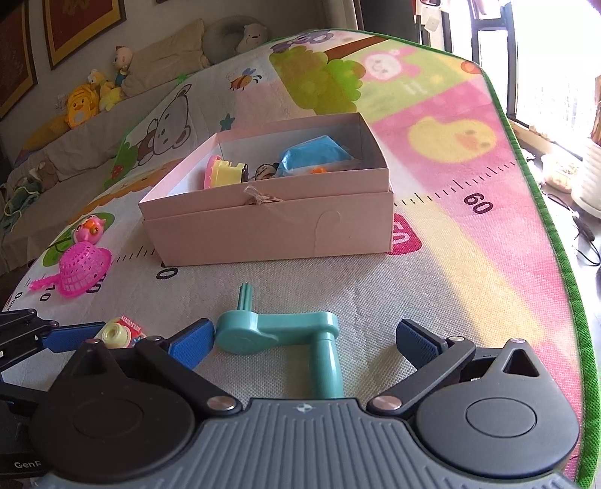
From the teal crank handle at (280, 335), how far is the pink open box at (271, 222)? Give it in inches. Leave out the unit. 3.3
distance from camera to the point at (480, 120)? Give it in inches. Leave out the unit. 12.1
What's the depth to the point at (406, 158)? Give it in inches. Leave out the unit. 12.8
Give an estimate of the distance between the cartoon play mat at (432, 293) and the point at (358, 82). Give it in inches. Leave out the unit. 16.7
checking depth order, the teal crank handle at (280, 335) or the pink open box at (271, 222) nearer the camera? teal crank handle
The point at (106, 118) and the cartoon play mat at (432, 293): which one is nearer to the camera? cartoon play mat at (432, 293)
